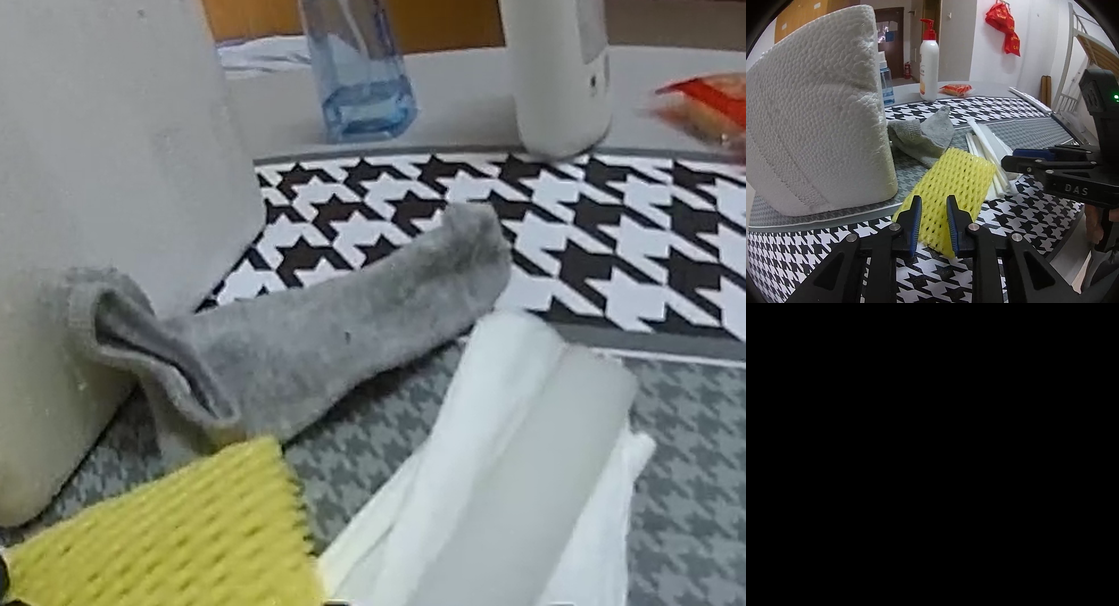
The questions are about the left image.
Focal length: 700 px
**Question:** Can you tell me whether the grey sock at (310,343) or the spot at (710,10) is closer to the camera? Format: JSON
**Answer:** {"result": "grey sock at (310,343)"}

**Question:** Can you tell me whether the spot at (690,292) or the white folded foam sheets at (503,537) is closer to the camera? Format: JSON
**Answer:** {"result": "white folded foam sheets at (503,537)"}

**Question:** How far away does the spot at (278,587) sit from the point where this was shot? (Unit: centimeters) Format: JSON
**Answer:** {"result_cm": 13.8}

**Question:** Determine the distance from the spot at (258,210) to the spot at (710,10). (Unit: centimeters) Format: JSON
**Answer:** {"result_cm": 347.8}

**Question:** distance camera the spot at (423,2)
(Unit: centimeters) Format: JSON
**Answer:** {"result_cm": 153.9}

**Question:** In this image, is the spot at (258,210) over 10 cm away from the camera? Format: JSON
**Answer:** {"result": true}

